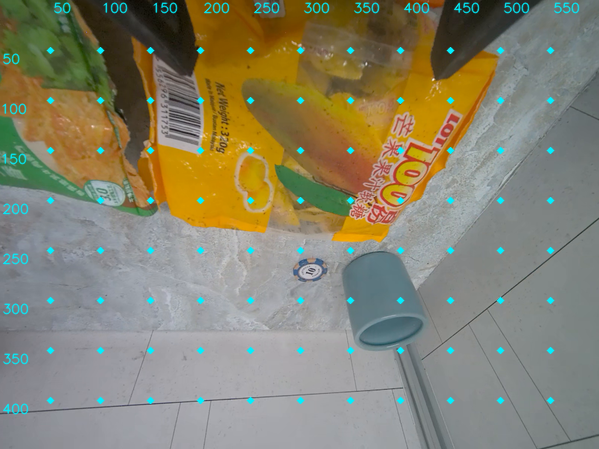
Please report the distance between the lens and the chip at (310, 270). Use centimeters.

29.7

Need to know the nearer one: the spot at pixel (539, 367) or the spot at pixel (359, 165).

spot at pixel (359, 165)

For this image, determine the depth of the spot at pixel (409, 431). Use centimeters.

38.0

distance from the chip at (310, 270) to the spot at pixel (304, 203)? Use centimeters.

15.1

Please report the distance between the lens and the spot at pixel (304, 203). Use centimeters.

16.0

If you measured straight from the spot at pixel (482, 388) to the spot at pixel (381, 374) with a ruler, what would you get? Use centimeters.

16.7

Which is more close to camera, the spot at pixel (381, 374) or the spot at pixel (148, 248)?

spot at pixel (148, 248)

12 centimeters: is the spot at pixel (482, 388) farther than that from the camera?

yes

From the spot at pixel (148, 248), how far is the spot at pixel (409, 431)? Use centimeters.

42.8

